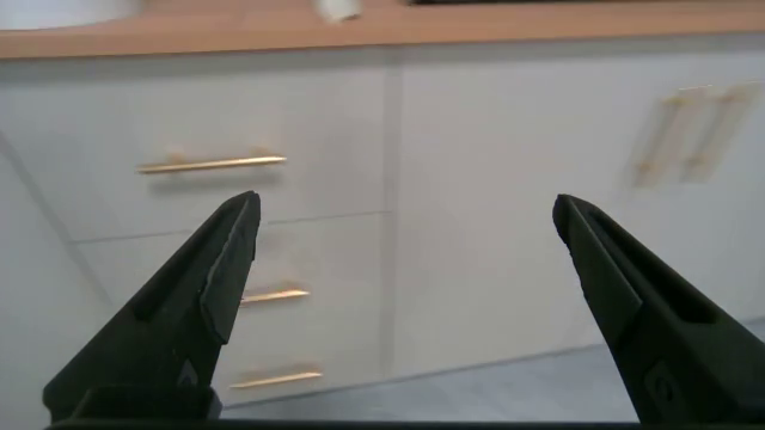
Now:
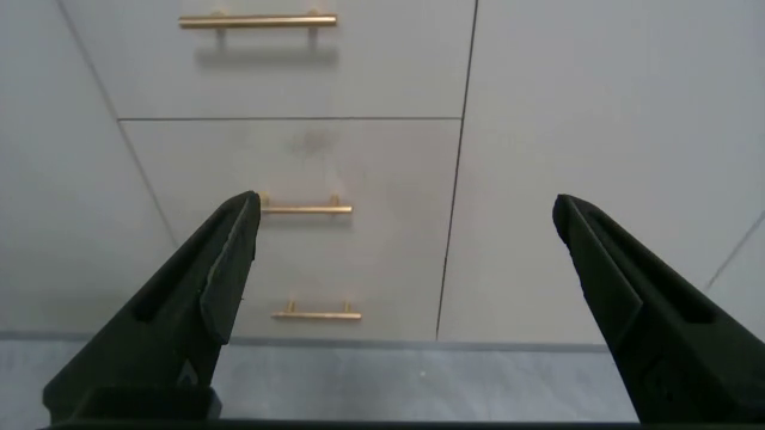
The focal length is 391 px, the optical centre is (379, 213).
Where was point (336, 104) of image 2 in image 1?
[282, 212]
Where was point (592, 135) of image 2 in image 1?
[488, 208]
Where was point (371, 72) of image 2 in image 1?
[310, 186]
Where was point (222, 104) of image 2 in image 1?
[179, 225]
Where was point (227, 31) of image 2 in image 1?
[182, 173]
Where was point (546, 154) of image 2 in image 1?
[457, 225]
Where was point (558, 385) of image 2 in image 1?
[494, 398]
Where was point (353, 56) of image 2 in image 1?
[294, 177]
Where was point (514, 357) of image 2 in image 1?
[455, 381]
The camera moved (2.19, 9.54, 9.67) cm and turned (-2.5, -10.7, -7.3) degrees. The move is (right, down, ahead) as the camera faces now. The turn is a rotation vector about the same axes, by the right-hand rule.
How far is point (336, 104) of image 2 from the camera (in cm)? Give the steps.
In image 1: (282, 212)
Lens distortion: small
Without the rotation = (282, 212) rotated by (2.5, 10.7, 7.3) degrees = (359, 188)
Disparity in y = 188 - 104 = 84 px
Pixels from centre = 188 - 213 = -25 px
Depth = (focal length × move down - pixels from centre × move ahead) / disparity = (391 × 9.54 - (-25) × 9.67) / 84 = (3730.14 - (-241.75)) / 84 = 3971.89 / 84 = 47.3 cm
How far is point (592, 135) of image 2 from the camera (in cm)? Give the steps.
In image 1: (488, 208)
Lens distortion: small
Without the rotation = (488, 208) rotated by (2.5, 10.7, 7.3) degrees = (573, 210)
Disparity in y = 210 - 135 = 75 px
Pixels from centre = 210 - 213 = -3 px
Depth = (focal length × move down - pixels from centre × move ahead) / disparity = (391 × 9.54 - (-3) × 9.67) / 75 = (3730.14 - (-29.01)) / 75 = 3759.15 / 75 = 50.1 cm
